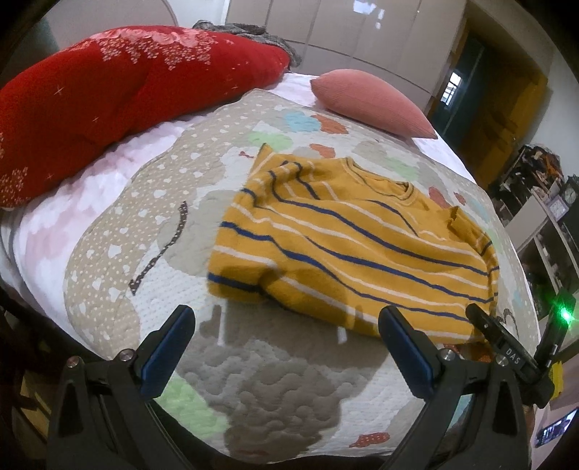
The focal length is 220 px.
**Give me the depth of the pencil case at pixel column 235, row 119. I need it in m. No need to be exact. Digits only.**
Pencil case not found

**The pink cushion at pixel column 368, row 102 is further than the point at column 138, row 268 by how much, in m? No need to be exact. Digits only.**
0.35

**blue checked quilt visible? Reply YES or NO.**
NO

**dist the point at column 308, row 339 to the point at column 287, row 334, in m? No need to be exact. Digits only.**
0.02

**What depth would a depth sensor at the camera report for the small yellow shirt at pixel column 344, row 246, in m? No need to be exact. Digits only.**
0.20

